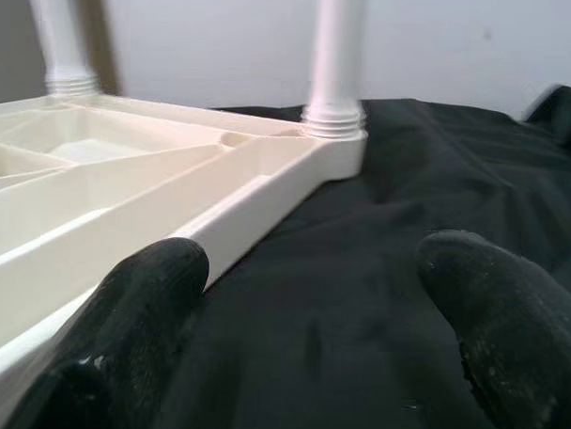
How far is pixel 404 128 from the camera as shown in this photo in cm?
34.4

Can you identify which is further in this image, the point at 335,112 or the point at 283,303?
the point at 335,112

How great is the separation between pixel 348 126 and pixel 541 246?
147 millimetres

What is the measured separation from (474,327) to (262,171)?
0.221 m

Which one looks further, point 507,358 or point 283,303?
point 283,303

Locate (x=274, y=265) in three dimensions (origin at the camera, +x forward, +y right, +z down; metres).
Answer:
(0.200, -0.006, 0.027)

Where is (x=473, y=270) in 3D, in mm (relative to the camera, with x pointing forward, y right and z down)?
(78, 38, 11)

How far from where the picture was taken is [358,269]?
7.56 inches

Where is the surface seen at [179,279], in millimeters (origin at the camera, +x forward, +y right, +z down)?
(80, -22, 14)

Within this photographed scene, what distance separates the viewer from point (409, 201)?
0.782 feet

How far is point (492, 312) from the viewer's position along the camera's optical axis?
0.232 ft

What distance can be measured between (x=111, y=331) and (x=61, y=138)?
0.351 meters

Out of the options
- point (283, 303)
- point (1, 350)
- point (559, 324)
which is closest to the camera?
point (559, 324)

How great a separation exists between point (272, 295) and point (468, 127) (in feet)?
1.053

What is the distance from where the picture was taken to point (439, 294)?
90mm

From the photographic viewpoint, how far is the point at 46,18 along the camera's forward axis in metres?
0.390

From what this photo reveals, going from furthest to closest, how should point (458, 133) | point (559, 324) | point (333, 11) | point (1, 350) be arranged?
point (458, 133), point (333, 11), point (1, 350), point (559, 324)

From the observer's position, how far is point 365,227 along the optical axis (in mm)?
222

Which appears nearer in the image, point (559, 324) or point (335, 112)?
point (559, 324)

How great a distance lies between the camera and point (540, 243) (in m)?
0.193

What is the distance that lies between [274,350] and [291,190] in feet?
0.388

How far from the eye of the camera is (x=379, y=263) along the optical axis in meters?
0.194
